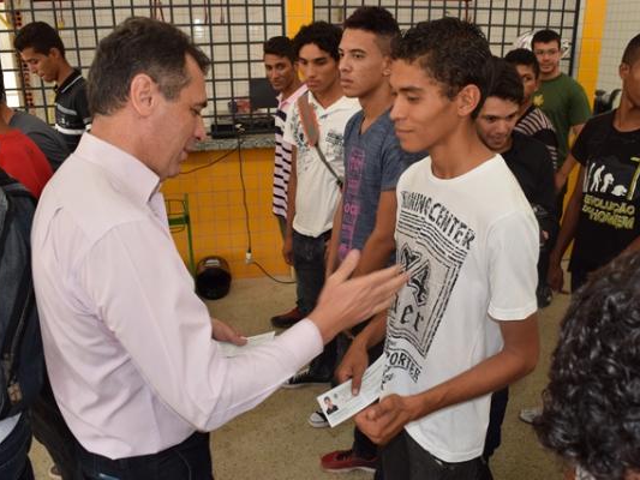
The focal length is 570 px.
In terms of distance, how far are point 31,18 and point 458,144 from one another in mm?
3660

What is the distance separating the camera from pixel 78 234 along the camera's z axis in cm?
101

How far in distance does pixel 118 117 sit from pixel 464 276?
822 millimetres

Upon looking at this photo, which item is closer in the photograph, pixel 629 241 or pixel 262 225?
pixel 629 241

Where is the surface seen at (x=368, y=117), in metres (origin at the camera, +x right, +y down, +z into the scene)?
(0.19, -0.49, 2.29)

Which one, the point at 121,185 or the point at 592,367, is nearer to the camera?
the point at 592,367

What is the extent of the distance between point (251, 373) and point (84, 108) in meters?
2.77

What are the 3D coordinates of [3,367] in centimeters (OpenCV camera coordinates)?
(-65, 26, 117)

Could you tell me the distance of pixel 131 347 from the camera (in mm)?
1022

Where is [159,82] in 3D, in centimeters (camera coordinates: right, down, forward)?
(-32, -32, 115)

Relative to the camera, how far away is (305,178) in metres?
2.88

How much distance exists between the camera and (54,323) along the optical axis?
44.7 inches

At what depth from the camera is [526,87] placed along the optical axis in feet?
10.2

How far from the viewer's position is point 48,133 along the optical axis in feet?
8.59

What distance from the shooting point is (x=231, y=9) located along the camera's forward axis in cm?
404

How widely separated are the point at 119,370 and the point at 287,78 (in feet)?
8.41

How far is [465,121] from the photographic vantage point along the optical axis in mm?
1419

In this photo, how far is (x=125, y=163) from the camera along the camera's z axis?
1.14 m

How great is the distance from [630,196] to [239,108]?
278 centimetres

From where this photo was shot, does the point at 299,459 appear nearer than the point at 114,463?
No

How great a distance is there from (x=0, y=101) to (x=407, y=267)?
1.72 metres

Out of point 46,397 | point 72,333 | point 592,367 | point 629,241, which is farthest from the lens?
point 629,241

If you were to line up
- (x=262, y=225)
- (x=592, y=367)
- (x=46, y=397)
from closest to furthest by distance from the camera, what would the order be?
(x=592, y=367), (x=46, y=397), (x=262, y=225)
